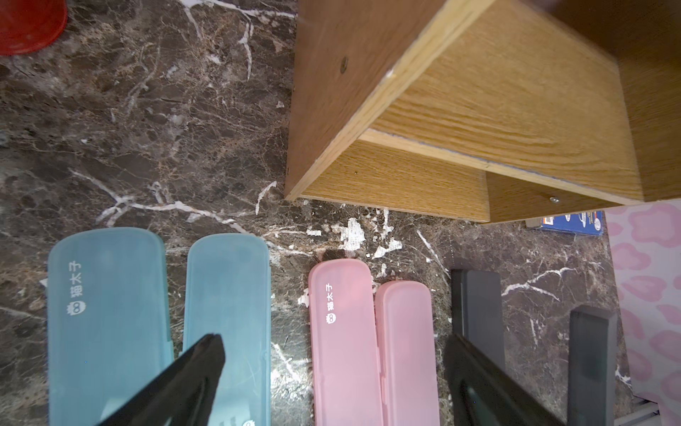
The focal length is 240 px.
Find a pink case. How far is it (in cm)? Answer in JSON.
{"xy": [346, 380], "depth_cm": 25.2}
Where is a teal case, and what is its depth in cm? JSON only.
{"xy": [228, 261], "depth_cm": 23.2}
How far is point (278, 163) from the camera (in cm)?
28.1
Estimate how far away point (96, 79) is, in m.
0.228
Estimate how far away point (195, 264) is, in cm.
22.1
